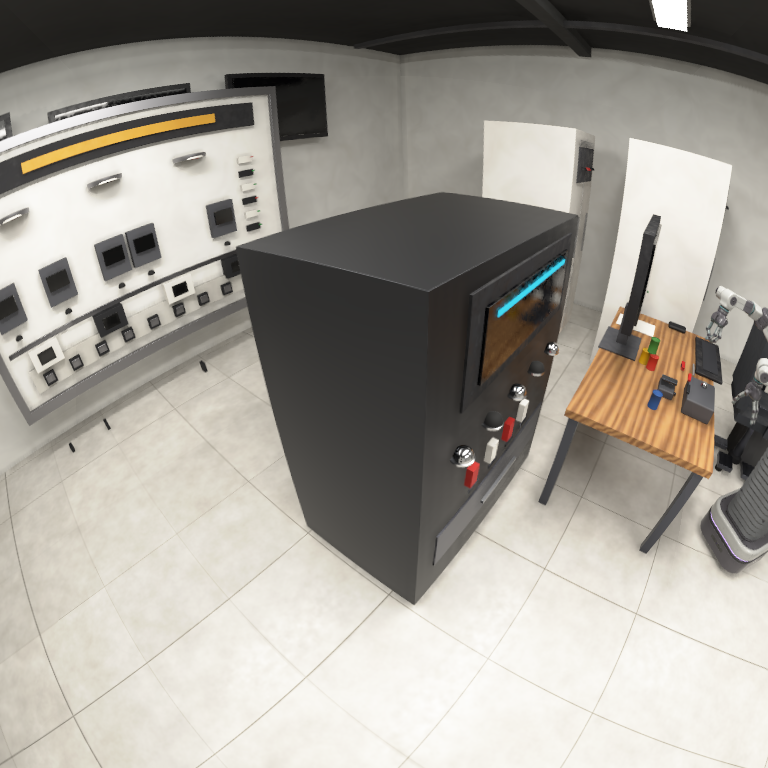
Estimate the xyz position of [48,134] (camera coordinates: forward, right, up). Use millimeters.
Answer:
(1581, -2290, 1703)

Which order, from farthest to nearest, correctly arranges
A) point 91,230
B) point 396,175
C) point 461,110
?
point 396,175 > point 461,110 > point 91,230

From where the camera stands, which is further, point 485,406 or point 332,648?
point 332,648

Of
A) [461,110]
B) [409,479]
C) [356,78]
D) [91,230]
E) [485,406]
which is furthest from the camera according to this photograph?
[461,110]

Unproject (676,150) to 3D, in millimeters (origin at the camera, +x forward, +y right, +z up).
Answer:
(1988, 2189, 1747)

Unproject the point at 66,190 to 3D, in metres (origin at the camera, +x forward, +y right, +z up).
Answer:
(1.904, -2.260, 1.377)

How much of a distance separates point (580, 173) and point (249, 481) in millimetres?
3593

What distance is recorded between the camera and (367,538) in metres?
1.650

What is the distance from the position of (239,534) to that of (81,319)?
6.687ft

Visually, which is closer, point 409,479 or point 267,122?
point 409,479

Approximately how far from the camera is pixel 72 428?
9.416 feet

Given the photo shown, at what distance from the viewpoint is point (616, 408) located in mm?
1745

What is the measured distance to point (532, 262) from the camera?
1.201m

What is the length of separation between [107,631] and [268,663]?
0.978m

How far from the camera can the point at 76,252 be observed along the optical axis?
2.159 meters

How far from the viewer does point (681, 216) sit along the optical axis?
222.5cm

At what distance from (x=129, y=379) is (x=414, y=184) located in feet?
14.819

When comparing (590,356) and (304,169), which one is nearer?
(590,356)

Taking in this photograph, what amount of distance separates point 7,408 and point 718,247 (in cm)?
711.9

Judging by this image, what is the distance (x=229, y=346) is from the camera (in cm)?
391.7

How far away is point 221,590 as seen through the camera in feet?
5.862

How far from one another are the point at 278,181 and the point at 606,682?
173.27 inches

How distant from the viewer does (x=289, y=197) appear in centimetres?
396.0
